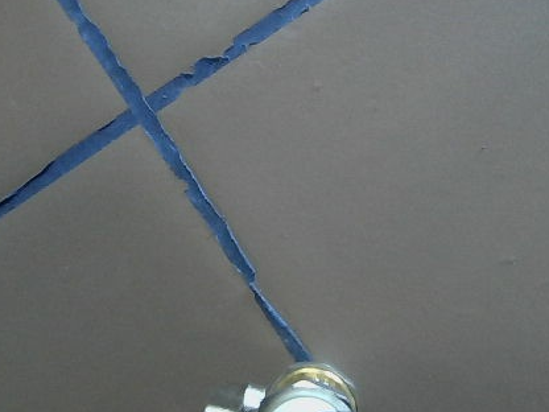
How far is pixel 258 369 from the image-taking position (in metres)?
0.299

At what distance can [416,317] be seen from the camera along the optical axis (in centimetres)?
29.6

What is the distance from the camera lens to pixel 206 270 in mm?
306

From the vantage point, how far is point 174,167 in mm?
313

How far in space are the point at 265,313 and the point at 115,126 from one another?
12.4cm

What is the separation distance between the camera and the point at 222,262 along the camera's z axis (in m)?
0.306

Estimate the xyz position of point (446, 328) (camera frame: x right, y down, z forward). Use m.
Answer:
(0.083, 0.059, 0.294)

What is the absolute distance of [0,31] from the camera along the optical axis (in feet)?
1.080

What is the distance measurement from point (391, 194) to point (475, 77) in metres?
0.073

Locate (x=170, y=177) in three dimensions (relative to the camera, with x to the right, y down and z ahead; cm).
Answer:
(-5.3, -1.5, 31.3)

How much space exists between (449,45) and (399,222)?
94mm

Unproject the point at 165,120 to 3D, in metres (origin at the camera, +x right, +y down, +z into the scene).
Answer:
(-0.056, -0.044, 0.316)

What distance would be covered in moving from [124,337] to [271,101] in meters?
0.140

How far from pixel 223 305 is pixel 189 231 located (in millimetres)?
41

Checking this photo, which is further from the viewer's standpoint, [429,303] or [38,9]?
[38,9]

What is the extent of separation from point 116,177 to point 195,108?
5.4cm

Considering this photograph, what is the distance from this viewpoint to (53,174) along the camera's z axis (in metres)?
0.318

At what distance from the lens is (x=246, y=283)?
0.998 feet

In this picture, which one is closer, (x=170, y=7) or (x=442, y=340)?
(x=442, y=340)

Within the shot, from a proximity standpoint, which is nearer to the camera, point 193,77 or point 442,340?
point 442,340

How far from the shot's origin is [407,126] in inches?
12.04
